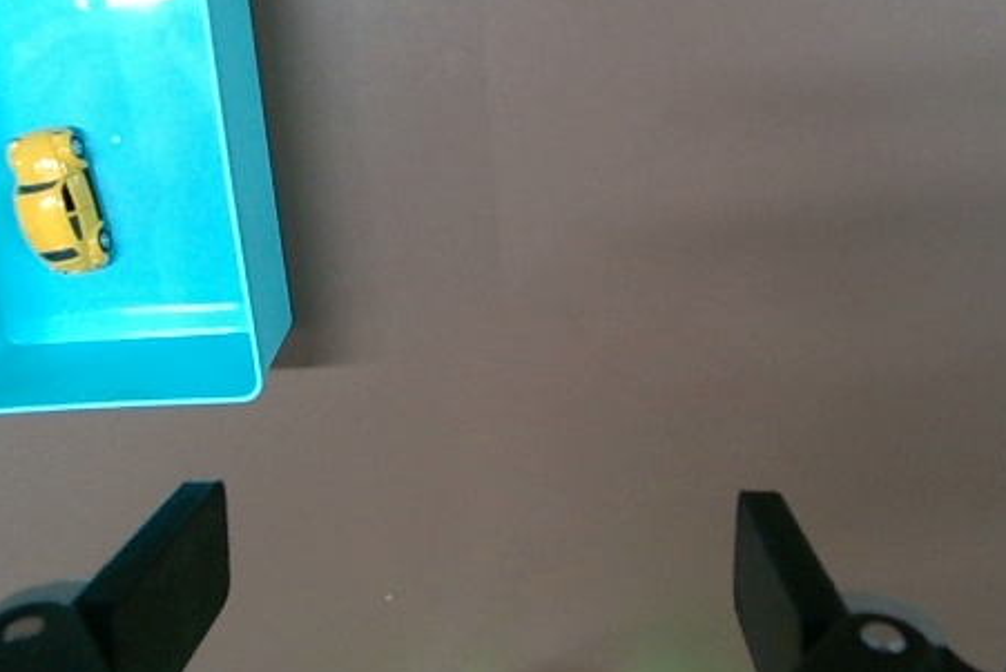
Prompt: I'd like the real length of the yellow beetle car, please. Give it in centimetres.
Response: My estimate is 10.2 cm.

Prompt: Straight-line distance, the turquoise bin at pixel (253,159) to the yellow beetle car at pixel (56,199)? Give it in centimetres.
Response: I get 14.9 cm.

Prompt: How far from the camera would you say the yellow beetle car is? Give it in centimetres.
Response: Close to 59.7 cm.

